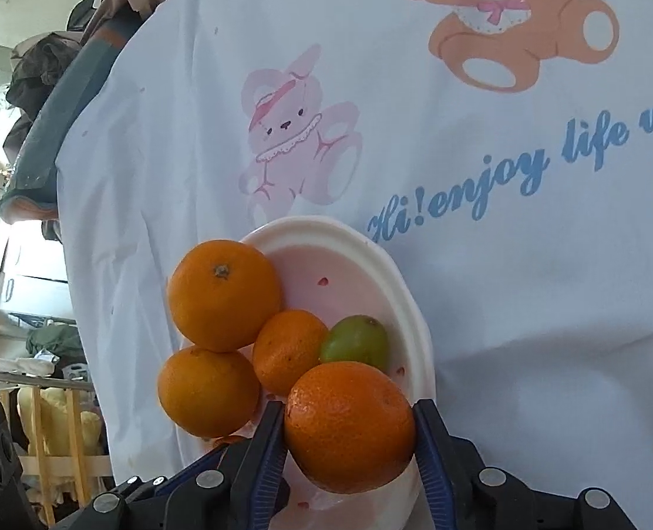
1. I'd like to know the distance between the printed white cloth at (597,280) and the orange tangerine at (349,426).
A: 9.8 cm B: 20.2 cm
A
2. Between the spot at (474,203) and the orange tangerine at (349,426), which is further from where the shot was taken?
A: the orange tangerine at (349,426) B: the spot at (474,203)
B
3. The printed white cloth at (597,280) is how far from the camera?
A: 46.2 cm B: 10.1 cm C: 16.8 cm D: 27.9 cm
B
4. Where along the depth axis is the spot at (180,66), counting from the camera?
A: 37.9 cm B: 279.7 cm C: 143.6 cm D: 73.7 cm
A
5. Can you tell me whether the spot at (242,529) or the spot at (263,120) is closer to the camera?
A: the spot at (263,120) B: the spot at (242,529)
B
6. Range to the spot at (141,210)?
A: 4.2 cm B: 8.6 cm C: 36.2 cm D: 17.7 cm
C
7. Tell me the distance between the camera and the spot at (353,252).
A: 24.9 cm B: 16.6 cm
B
